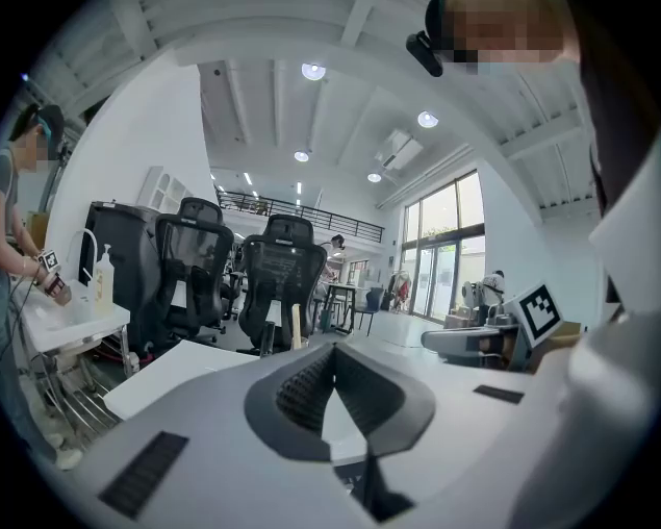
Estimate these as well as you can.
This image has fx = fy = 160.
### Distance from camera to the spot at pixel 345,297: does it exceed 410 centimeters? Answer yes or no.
No

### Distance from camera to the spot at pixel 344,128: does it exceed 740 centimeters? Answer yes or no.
No

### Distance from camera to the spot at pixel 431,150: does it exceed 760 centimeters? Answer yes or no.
No

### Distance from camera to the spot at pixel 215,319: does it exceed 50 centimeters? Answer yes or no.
Yes

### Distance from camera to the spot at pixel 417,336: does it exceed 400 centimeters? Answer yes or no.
No

